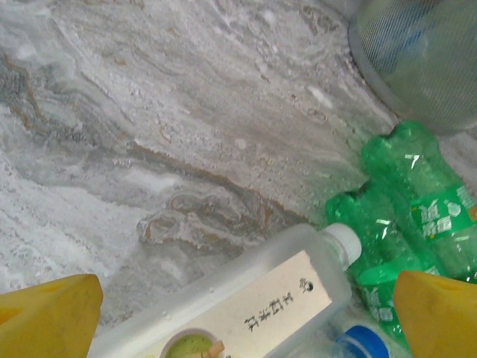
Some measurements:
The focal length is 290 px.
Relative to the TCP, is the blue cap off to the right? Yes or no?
Yes
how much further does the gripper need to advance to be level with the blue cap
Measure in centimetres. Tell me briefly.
6.0 centimetres in the pointing direction.
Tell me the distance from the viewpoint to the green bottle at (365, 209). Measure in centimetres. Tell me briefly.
Looks like 21.1 centimetres.
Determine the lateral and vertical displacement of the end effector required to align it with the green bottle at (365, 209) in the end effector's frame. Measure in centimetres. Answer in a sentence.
The alignment correction needed for the green bottle at (365, 209) in the tool frame is 8.7 centimetres to the right and 3.9 centimetres down.
